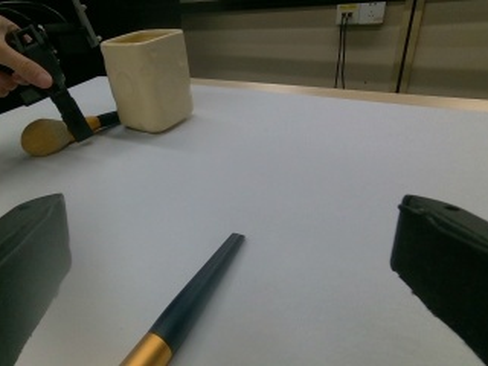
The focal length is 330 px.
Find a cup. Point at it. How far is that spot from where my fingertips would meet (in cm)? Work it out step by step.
Where the fingertips would meet: pixel (225, 201), depth ≈ 11.2 cm
Cup: pixel (144, 54), depth ≈ 35.6 cm
Ahead = object depth - fingertip depth = 35.6 - 11.2 = 24.4 cm
Right of the fingertips ≈ -6.8 cm
Down from the fingertips ≈ -14.5 cm
Total distance = √(ahead² + right² + down²) = √(24.4² + (-6.8)² + (-14.5)²) = 29.2 cm
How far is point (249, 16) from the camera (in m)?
1.485
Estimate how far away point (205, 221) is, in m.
0.256
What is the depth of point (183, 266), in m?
0.219
